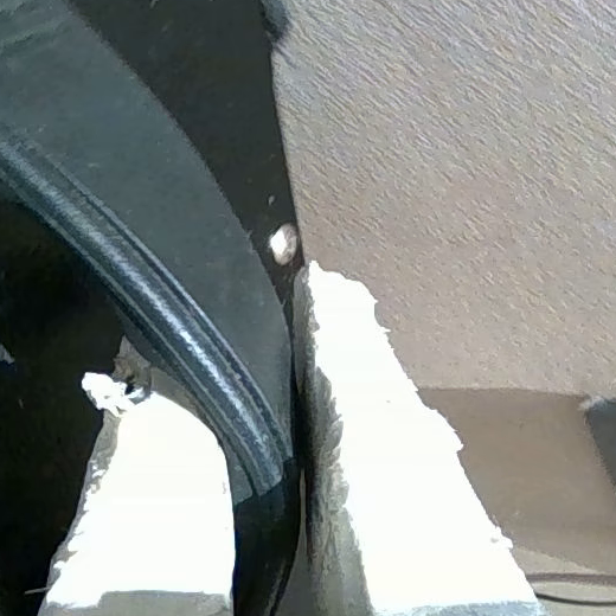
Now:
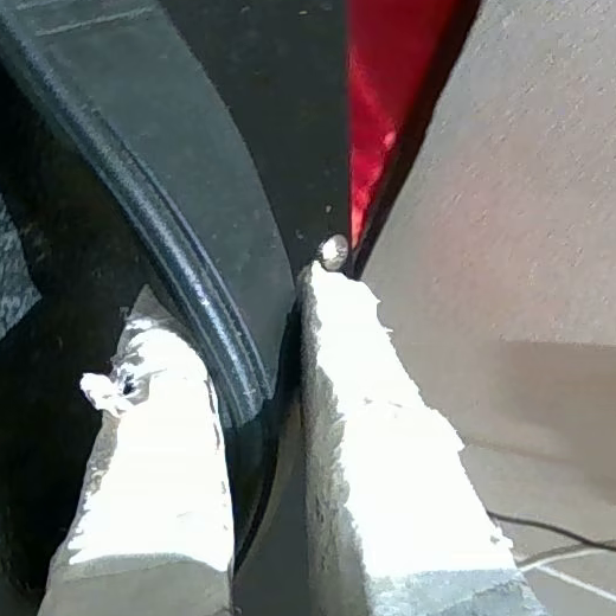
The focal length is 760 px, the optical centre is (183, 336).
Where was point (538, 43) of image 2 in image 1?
[324, 98]
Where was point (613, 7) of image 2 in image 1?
[381, 62]
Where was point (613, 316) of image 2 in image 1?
[452, 361]
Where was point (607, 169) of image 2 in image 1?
[413, 219]
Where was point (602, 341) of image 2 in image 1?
[448, 386]
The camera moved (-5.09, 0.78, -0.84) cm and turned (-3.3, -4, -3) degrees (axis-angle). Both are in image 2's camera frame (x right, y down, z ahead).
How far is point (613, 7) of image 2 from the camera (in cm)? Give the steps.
Match in image 1: (381, 62)
Lens distortion: too large to triangulate
Depth ≈ 22.7 cm
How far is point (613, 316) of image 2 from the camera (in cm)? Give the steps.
Match in image 1: (452, 361)
Lens distortion: too large to triangulate
Depth ≈ 33.9 cm
